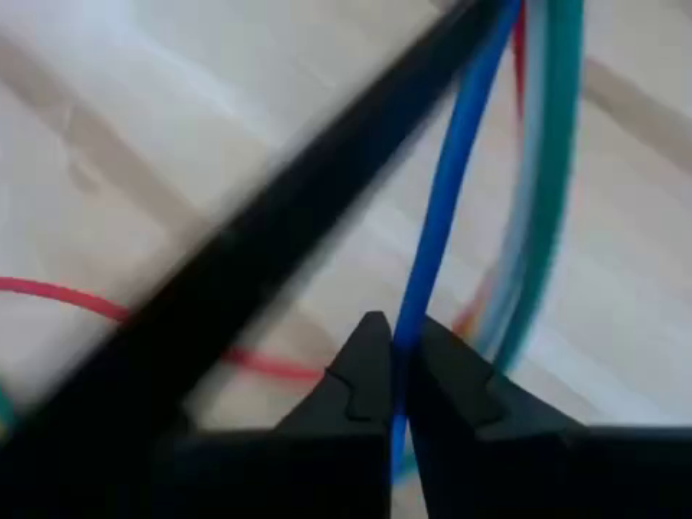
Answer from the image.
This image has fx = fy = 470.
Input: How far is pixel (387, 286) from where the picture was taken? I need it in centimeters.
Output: The camera is 14.9 centimeters from pixel (387, 286).
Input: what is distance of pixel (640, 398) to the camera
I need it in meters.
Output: It's roughly 0.133 meters from the lens.
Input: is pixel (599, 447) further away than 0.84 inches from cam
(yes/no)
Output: yes
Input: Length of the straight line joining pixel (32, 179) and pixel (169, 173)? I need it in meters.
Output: Straight line: 0.055 meters.
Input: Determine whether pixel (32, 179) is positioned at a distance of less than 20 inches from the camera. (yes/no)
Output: yes
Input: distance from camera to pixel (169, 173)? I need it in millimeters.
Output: Around 166 millimeters.
